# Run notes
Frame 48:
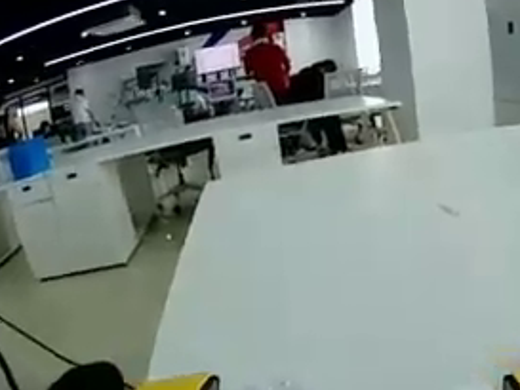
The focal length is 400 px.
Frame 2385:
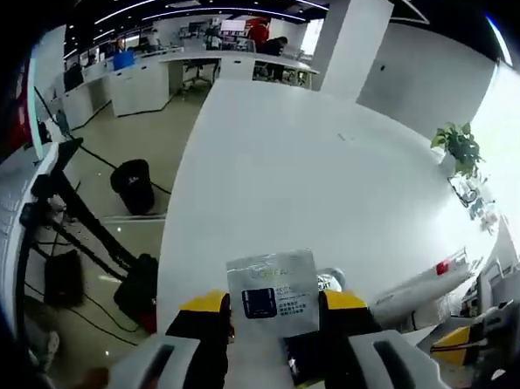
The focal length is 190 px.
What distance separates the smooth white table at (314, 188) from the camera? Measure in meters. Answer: 0.35 m
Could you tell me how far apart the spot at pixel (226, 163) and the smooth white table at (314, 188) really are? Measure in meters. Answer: 0.18 m
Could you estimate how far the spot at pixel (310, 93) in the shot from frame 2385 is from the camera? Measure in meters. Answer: 0.86 m
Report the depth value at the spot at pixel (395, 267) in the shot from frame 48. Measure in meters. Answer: 0.48 m
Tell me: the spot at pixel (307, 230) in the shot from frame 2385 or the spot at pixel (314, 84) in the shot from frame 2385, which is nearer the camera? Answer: the spot at pixel (307, 230) in the shot from frame 2385
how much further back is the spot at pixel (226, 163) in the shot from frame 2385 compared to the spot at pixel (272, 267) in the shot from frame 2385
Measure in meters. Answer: 0.25 m
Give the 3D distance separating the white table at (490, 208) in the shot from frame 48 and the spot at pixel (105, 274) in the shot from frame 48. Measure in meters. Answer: 2.52 m
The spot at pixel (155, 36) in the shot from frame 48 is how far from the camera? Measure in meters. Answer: 5.14 m
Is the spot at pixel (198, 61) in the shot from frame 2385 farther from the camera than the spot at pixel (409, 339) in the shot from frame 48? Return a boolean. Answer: true
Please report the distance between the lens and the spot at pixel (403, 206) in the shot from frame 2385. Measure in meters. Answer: 0.37 m
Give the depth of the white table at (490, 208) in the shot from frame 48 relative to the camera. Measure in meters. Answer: 0.58 m
